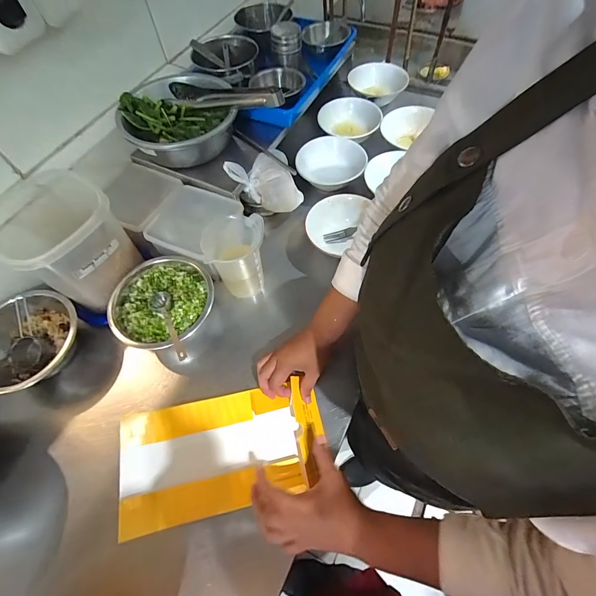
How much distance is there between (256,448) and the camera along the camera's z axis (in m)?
0.475

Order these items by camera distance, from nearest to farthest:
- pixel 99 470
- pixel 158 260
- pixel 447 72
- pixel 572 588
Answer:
pixel 572 588 < pixel 99 470 < pixel 158 260 < pixel 447 72

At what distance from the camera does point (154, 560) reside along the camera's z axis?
1.468ft

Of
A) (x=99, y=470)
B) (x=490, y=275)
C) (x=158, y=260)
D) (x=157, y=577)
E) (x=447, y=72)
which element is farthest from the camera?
(x=447, y=72)

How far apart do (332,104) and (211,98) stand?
12.45 inches

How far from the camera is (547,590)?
0.264 meters

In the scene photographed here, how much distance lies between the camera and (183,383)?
1.735ft

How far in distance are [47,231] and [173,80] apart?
384 mm

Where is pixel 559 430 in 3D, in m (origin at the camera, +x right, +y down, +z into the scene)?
(0.131, 0.066, 0.160)

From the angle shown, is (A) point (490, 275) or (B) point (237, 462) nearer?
(A) point (490, 275)

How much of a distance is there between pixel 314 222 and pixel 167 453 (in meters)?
0.473

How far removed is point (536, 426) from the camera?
169mm

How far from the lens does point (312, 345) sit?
45.6cm

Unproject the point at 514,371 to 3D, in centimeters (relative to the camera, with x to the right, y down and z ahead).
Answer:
(13.0, 4.4, 19.3)

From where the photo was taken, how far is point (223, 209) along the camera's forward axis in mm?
599

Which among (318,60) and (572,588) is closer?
(572,588)

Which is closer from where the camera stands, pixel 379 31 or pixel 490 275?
pixel 490 275

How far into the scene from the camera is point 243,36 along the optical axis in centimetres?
71.4

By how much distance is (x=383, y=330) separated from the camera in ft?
0.856

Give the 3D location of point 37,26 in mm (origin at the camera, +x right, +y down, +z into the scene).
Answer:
(-372, -388, 457)

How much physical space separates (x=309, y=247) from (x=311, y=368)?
29.2cm

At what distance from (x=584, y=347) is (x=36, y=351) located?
0.710 meters

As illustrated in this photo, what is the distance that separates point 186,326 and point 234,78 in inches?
20.32
